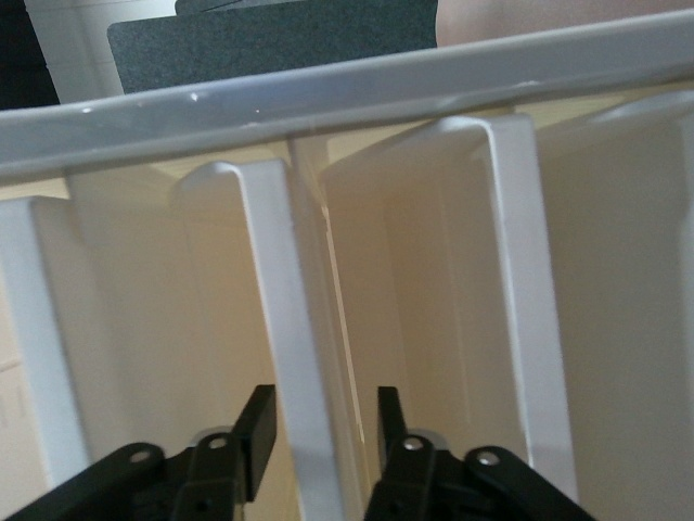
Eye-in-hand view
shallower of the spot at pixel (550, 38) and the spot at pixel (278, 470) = The spot at pixel (550, 38)
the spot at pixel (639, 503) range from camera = 18.6 centimeters
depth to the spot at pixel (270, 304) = 11.3 centimeters
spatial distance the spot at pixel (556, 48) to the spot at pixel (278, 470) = 18.8 centimeters
